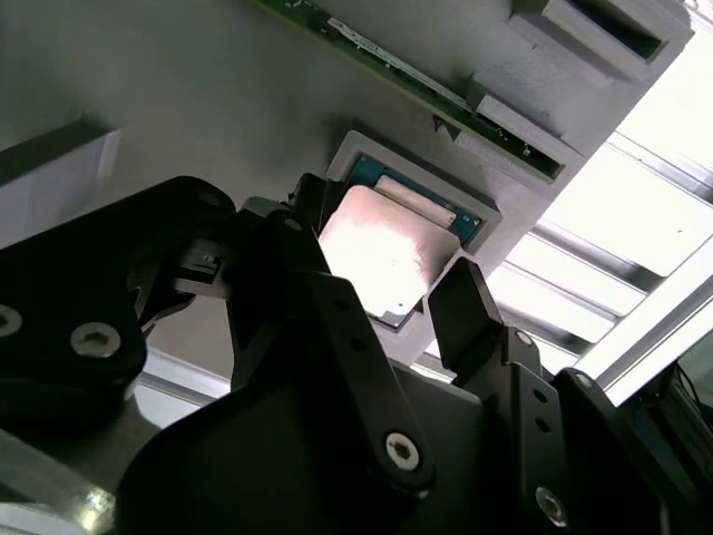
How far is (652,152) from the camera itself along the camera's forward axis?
14.9cm

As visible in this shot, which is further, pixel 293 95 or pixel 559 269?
pixel 559 269

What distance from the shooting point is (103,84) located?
141mm

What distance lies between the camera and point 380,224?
0.14 m

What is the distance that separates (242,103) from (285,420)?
0.11 metres

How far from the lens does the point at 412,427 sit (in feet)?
0.22

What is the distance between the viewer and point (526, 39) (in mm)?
127

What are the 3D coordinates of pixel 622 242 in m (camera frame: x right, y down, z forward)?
(0.103, -0.009, 0.168)

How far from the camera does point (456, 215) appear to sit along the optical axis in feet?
0.48

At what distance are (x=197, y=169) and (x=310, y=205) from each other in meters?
0.05

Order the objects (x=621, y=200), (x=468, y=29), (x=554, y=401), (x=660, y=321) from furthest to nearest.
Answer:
(x=660, y=321) → (x=621, y=200) → (x=468, y=29) → (x=554, y=401)

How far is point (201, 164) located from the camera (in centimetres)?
15.3

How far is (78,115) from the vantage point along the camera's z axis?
147 mm

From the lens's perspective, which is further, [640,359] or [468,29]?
[640,359]

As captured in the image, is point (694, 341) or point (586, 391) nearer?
point (586, 391)

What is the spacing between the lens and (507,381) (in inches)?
3.67

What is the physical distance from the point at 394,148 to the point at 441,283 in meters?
0.05

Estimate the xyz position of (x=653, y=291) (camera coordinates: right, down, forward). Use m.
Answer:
(0.122, 0.011, 0.179)

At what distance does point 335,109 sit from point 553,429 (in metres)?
0.11

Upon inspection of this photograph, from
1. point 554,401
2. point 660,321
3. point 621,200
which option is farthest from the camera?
point 660,321

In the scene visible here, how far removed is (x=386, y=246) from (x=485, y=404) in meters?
0.07

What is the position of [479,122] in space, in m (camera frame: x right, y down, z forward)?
(0.034, -0.039, 0.120)

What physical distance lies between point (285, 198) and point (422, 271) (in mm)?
55
